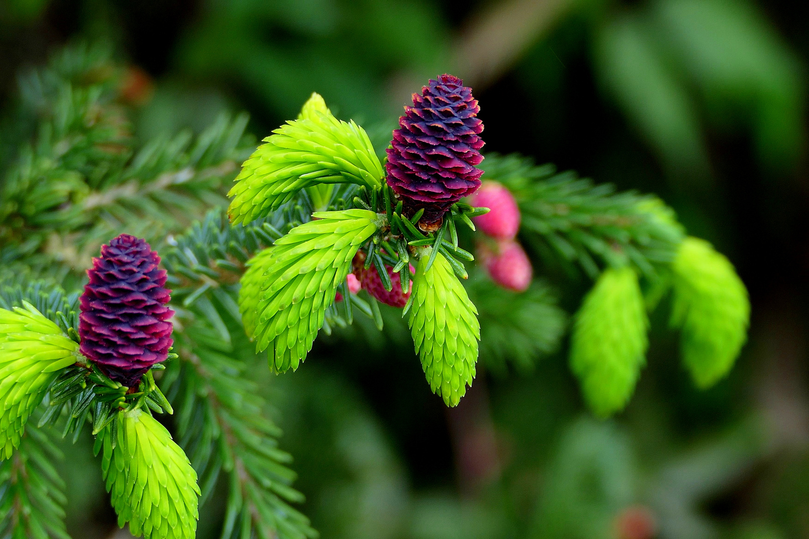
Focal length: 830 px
Q1. Please determine how far apart the light green needle cluster at pixel (304,282) and the purple spruce cone at pixel (437,148) are. No need to be exact. Write numbers in words.
A1. Two inches.

Q2. Is the purple spruce cone at pixel (437,148) located more distant from the camera compared to the small pink bud at pixel (498,212)?
A2. No.

Q3. Tell me how far it is between the small pink bud at pixel (498,212) and the point at (11,253). No need to be exact. Write numbers in words.
A3. Seven inches.

Q4. Ranking the point at (71,161) and the light green needle cluster at pixel (304,282) by distance from the camera, which comes out farther?
A4. The point at (71,161).

Q5. how far is it the point at (71,161) to the point at (613,296)
No need to be exact. Write numbers in words.
A5. Eight inches.

Q6. How far does the point at (601,323) lie from the point of view of this shot? No need to be exact. Write numbers in words.
A6. Eleven inches.

